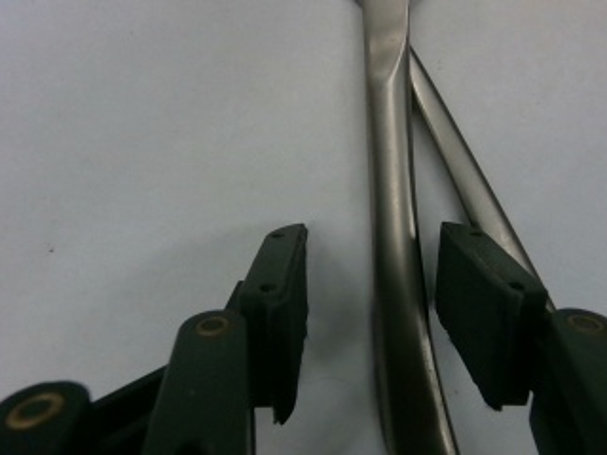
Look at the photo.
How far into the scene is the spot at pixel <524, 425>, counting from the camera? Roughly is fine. 11cm
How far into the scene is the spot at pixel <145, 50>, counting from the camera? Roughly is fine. 11cm
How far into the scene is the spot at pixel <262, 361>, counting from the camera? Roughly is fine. 7cm
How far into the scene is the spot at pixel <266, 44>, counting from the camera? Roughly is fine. 11cm
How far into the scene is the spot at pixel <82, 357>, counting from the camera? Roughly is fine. 11cm
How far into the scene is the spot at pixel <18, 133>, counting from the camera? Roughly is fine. 11cm
